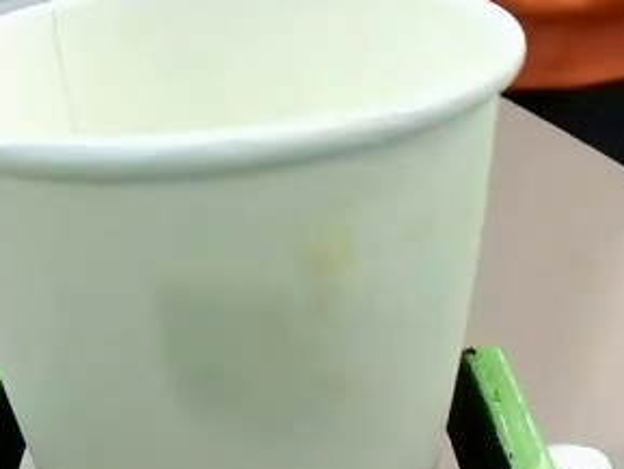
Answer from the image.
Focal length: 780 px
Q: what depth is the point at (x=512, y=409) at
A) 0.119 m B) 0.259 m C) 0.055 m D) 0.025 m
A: A
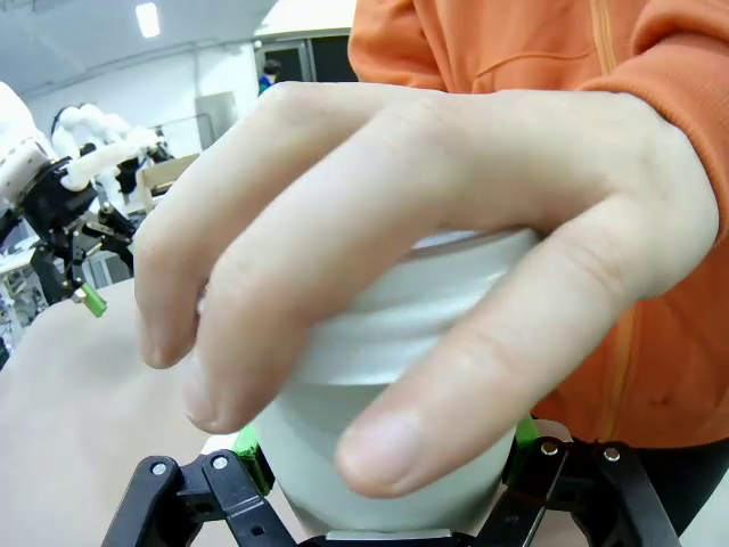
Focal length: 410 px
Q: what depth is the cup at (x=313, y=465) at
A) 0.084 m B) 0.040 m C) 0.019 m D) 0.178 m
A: A
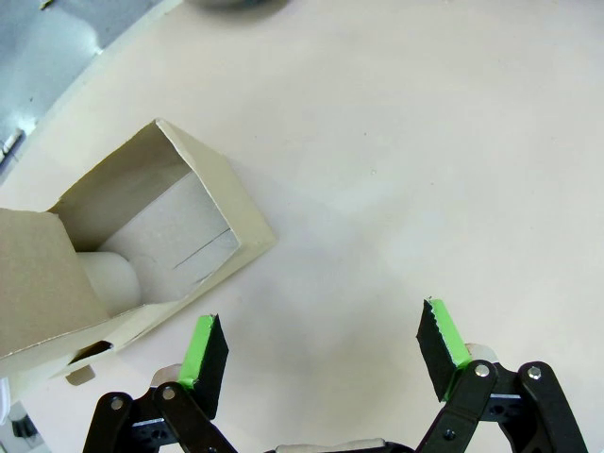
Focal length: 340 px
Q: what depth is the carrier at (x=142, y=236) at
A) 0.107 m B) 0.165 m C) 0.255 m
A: C
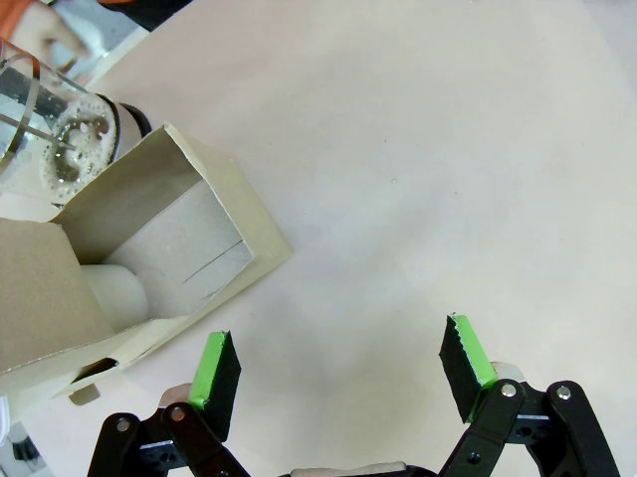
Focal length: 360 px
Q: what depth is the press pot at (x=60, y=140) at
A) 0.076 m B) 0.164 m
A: B
